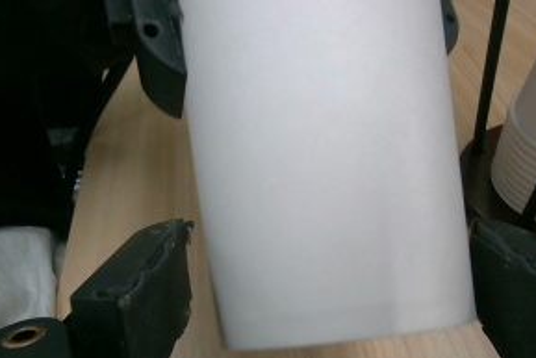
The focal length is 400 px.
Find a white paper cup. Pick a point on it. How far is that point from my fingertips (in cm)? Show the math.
Where the fingertips would meet: pixel (325, 253), depth ≈ 11.2 cm
White paper cup: pixel (319, 108), depth ≈ 9.1 cm
Ahead = object depth − fingertip depth = 9.1 − 11.2 = -2.1 cm
Right of the fingertips ≈ -0.3 cm
Down from the fingertips ≈ -3.4 cm
Straight-line distance = √(ahead² + right² + down²) = √((-2.1)² + (-0.3)² + (-3.4)²) = 4.0 cm
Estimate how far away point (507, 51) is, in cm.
34.5
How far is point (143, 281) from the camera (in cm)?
7.2
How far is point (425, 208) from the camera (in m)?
0.09
